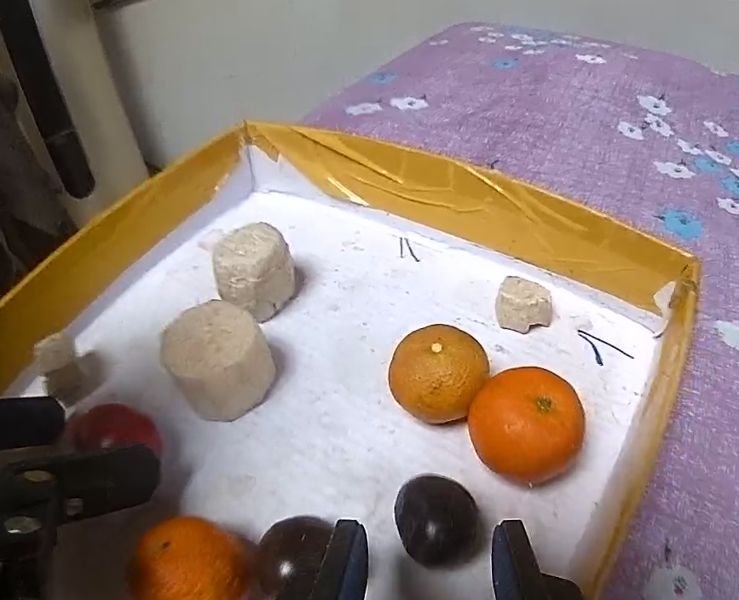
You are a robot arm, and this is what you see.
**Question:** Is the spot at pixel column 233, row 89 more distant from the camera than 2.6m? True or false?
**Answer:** false

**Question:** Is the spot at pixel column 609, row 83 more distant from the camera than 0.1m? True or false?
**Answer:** true

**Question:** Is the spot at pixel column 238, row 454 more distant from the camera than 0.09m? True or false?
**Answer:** true

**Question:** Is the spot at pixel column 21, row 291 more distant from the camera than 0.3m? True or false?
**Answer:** false

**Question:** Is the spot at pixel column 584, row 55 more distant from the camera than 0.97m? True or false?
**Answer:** false

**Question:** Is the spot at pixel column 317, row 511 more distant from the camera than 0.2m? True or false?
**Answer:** false

